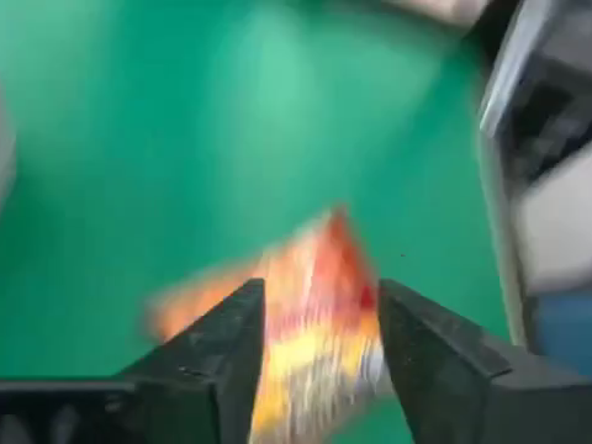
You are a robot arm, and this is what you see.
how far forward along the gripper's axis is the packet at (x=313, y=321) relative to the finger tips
102 mm
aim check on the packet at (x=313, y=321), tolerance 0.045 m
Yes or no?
no
